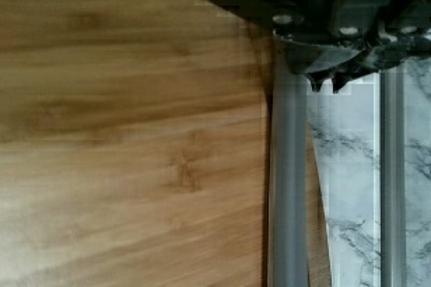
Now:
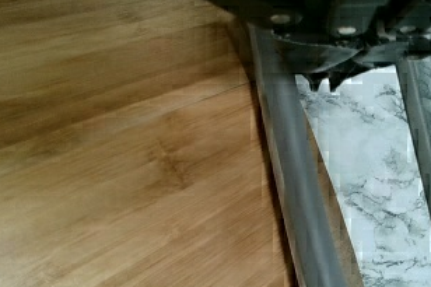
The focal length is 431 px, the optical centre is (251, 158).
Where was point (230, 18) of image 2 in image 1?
[263, 62]
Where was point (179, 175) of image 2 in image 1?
[192, 181]
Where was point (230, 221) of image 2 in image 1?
[224, 227]
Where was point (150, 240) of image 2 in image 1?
[156, 226]
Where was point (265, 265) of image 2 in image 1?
[245, 269]
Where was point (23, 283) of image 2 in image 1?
[55, 234]
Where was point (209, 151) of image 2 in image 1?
[220, 167]
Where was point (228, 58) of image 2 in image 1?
[256, 94]
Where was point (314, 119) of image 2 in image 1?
[325, 156]
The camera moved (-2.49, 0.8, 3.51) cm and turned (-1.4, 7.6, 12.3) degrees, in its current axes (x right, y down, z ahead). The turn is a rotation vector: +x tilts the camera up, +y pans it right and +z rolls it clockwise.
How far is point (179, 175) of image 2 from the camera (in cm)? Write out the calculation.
Match in image 1: (192, 181)
Lens distortion: small
With the camera's turn undone = (192, 181) rotated by (1.4, -7.6, -12.3) degrees = (138, 190)
Shift in x = 138 - 179 = -41 px
Pixels from centre = 138 - 251 = -113 px
Depth = (focal length × move right - pixels from centre × move ahead) / shift = (431 × (-2.49) - (-113) × 3.51) / (-41) = (-1073.19 - (-396.63)) / (-41) = -676.56 / (-41) = 16.5 cm
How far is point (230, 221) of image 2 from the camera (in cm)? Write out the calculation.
Match in image 1: (224, 227)
Lens distortion: small
With the camera's turn undone = (224, 227) rotated by (1.4, -7.6, -12.3) degrees = (181, 228)
Shift in x = 181 - 230 = -49 px
Pixels from centre = 181 - 251 = -70 px
Depth = (focal length × move right - pixels from centre × move ahead) / shift = (431 × (-2.49) - (-70) × 3.51) / (-49) = (-1073.19 - (-245.7)) / (-49) = -827.49 / (-49) = 16.9 cm
